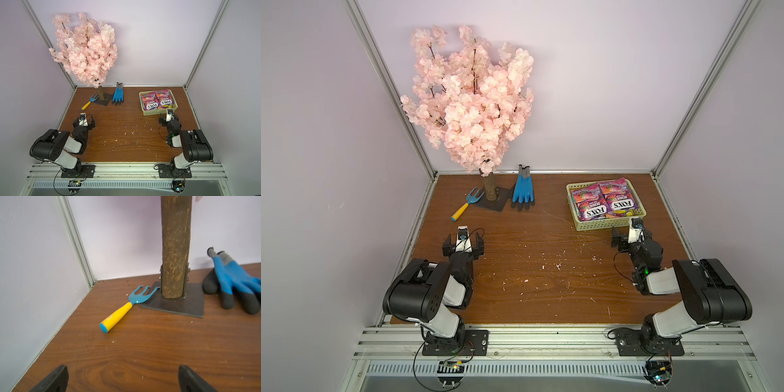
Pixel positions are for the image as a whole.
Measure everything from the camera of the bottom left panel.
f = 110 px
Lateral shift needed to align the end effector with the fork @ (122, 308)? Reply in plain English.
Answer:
Approximately 0.003 m right.
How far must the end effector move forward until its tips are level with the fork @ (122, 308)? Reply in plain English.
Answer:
Still 0.197 m.
